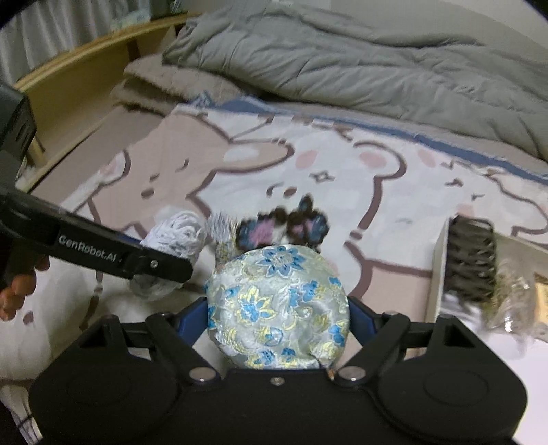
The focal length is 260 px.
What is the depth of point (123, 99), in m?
0.661
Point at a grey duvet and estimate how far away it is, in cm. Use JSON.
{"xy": [455, 84], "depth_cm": 45.3}
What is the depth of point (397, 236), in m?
0.276
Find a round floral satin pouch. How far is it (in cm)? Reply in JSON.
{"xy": [278, 303], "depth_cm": 11.6}
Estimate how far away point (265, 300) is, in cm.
11.7
